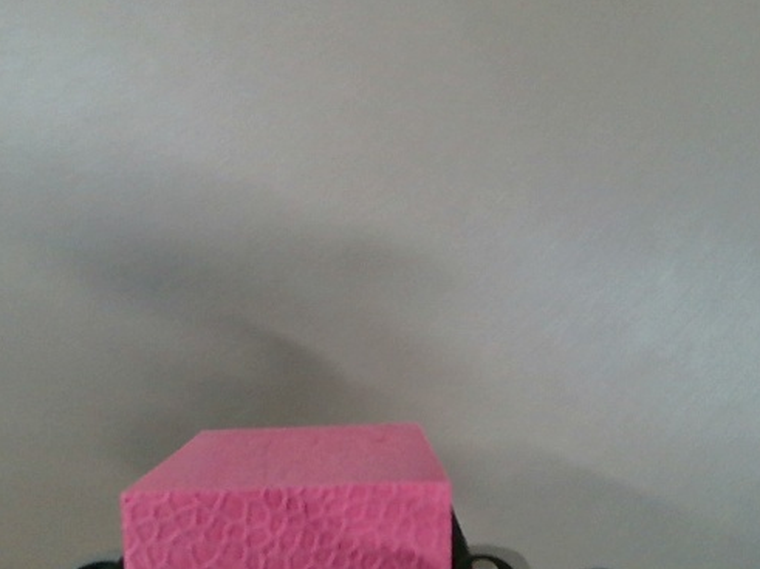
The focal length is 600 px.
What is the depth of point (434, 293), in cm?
24.4
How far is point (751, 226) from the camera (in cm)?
22.5
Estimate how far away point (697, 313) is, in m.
0.23
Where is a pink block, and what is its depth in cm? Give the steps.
Location: (279, 543)
Edge pixels: (124, 551), (449, 538)
Size in pixels = sqrt((449 - 124)**2 + (551 - 538)**2) = 325 px
True size ~ 6.1 cm
Depth = focal length * true size / size in pixels = 600 * 6.1 / 325 = 11.3 cm
